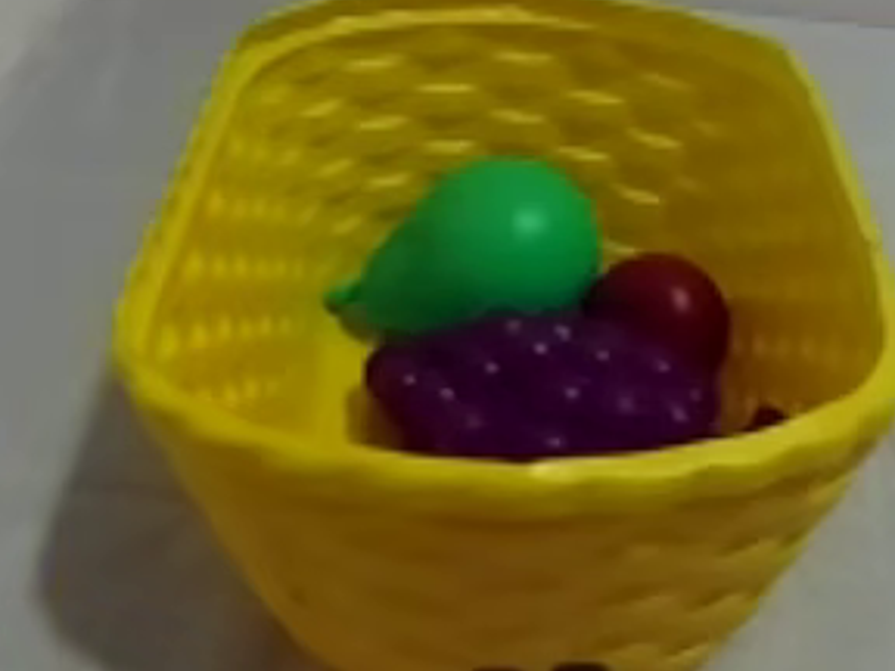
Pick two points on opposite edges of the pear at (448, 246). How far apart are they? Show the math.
Physical span ≈ 8.2 cm
Opposite edges: (367, 259), (598, 224)
Apparent span = √((598 - 367)² + (259 - 224)²) = 234 px
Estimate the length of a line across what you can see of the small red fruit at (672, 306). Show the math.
Physical span ≈ 4.6 cm
Opposite edges: (608, 269), (728, 339)
Apparent span = √((728 - 608)² + (339 - 269)²) = 139 px
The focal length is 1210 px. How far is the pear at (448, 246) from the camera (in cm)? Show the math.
Distance from the camera = focal length · physical span / apparent span = 1210 · 8.2 / 234 = 42.4 cm
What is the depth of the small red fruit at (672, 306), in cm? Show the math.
Distance from the camera = focal length · physical span / apparent span = 1210 · 4.6 / 139 = 40.0 cm
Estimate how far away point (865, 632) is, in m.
0.334
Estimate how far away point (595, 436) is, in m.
0.343
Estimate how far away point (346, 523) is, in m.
0.247
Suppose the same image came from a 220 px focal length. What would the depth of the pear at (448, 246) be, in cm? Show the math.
Distance from the camera = focal length · physical span / apparent span = 220 · 8.2 / 234 = 7.7 cm
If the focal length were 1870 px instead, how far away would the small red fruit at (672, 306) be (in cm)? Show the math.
Distance from the camera = focal length · physical span / apparent span = 1870 · 4.6 / 139 = 61.9 cm
